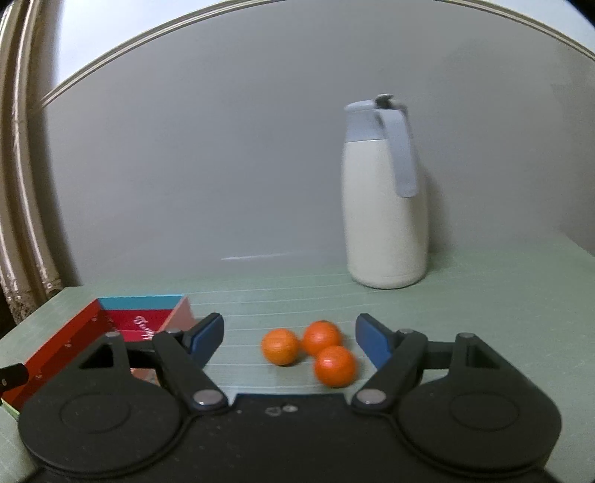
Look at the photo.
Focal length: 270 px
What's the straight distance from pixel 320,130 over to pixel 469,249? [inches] About 14.3 inches, straight-line.
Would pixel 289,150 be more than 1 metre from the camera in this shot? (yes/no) No.
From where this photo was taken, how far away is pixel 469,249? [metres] I'd say 0.460 metres.
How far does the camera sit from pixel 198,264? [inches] 21.8 inches, roughly.
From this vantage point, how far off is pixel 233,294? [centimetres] The depth is 43.7 centimetres.
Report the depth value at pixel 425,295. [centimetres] I'd say 34.8 centimetres.
